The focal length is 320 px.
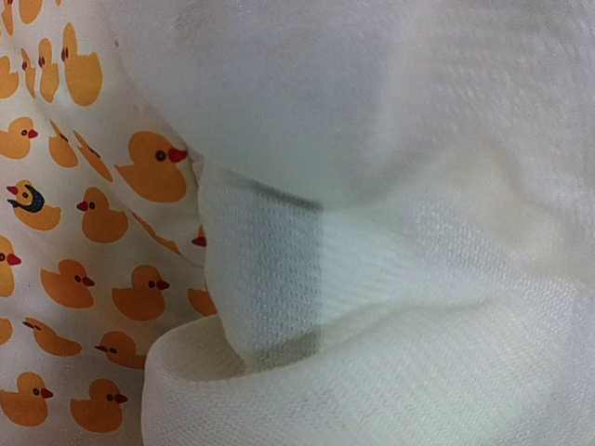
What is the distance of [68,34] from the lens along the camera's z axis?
230mm

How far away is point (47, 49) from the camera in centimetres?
23.7

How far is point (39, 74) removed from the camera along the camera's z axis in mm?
241
